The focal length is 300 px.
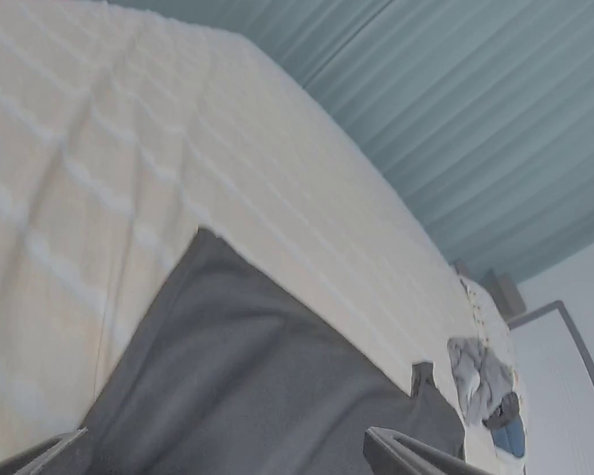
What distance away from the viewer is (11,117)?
17.4 cm

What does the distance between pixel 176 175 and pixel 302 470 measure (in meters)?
0.292

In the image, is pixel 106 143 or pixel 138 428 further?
pixel 106 143

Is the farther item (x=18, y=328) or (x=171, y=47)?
(x=171, y=47)

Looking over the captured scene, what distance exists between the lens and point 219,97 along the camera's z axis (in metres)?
0.502

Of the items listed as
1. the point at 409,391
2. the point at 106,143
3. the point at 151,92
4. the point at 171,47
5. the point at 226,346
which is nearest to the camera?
the point at 226,346

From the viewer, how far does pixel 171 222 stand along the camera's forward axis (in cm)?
24.5

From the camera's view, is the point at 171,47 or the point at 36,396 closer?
the point at 36,396

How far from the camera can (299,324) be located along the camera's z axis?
0.281m

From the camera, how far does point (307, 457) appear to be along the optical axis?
20.1 centimetres

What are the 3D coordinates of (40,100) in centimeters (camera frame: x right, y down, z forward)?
(-23.1, -14.5, 20.9)

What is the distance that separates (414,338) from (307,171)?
1.220 feet

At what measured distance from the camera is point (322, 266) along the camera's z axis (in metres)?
0.407

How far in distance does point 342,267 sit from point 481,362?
0.520 metres

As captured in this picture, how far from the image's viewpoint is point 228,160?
383 mm

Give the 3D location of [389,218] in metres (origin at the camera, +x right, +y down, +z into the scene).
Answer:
(0.275, -0.061, 0.901)

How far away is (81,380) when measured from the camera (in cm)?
12.4

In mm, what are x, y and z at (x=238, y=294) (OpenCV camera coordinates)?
(-49, 48, 247)

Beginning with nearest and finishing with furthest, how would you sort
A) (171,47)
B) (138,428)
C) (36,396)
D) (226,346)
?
(36,396)
(138,428)
(226,346)
(171,47)

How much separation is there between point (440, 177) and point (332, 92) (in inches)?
28.90

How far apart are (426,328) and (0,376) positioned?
0.705 m

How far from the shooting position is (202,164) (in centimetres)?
33.3
